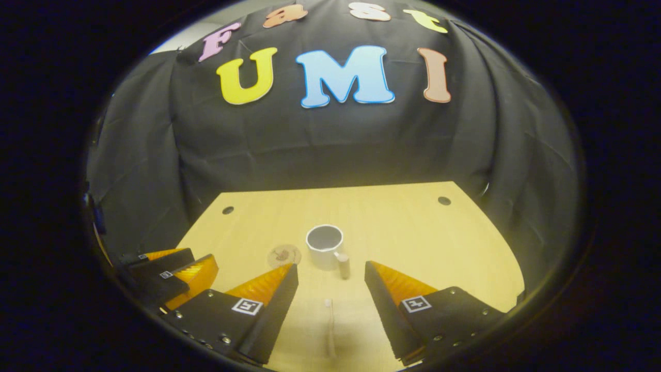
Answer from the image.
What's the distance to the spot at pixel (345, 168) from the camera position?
0.661 m
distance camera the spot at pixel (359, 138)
0.580 m
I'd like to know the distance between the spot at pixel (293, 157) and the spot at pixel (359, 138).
0.276 m
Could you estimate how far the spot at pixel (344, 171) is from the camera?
0.669 m
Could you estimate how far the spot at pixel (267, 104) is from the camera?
0.539 m
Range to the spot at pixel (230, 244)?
0.420 m
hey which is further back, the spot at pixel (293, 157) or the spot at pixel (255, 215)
the spot at pixel (293, 157)
